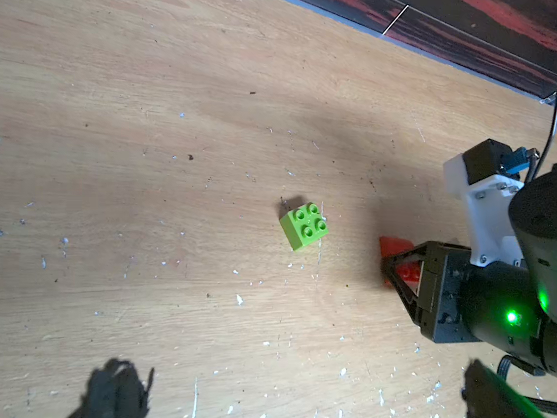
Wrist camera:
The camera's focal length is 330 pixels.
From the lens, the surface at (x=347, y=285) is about 31.9 centimetres away.
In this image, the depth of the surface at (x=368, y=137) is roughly 40.6 centimetres.
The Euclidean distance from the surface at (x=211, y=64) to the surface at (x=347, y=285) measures 25.2 centimetres.
